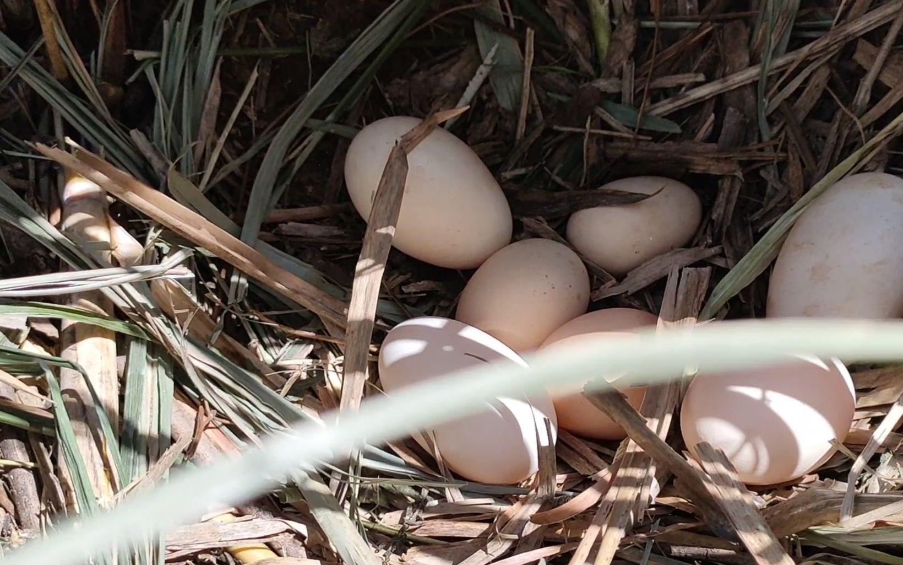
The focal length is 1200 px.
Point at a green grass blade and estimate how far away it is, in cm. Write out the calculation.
Location: (135, 413)
Endpoints: (130, 482), (137, 339)
Size in pixels = sqrt((137 - 130)^2 + (482 - 339)^2) = 143 px
Physical size: about 4.1 cm
Distance from the camera = focal length * physical size / size in pixels = 1200 * 4.1 / 143 = 34.4 cm
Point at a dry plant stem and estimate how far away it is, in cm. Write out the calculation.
Location: (90, 338)
Endpoints: (84, 178), (103, 504)
Size in pixels = sqrt((103 - 84)^2 + (504 - 178)^2) = 327 px
Physical size: about 9.6 cm
Distance from the camera = focal length * physical size / size in pixels = 1200 * 9.6 / 327 = 35.2 cm
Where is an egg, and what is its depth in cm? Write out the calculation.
Location: (485, 430)
Endpoints: (402, 322), (534, 472)
Size in pixels = sqrt((534 - 402)^2 + (472 - 322)^2) = 200 px
Physical size: about 5.9 cm
Distance from the camera = focal length * physical size / size in pixels = 1200 * 5.9 / 200 = 35.4 cm
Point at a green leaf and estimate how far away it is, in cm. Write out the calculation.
Location: (645, 122)
Endpoints: (602, 105), (680, 131)
Size in pixels = sqrt((680 - 602)^2 + (131 - 105)^2) = 82 px
Physical size: about 2.9 cm
Distance from the camera = focal length * physical size / size in pixels = 1200 * 2.9 / 82 = 42.4 cm
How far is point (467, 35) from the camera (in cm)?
42.8
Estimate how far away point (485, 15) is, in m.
0.419
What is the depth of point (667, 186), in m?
0.397
